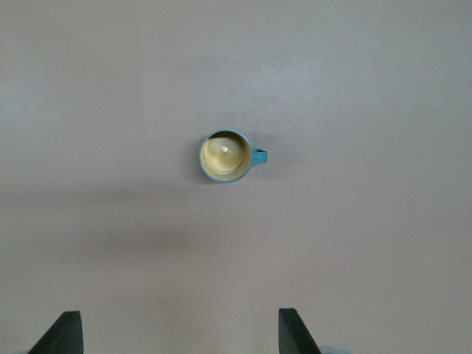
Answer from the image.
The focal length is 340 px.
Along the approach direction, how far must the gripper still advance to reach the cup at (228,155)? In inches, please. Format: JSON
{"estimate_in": 17.2}

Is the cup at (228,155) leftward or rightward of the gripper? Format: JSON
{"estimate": "right"}

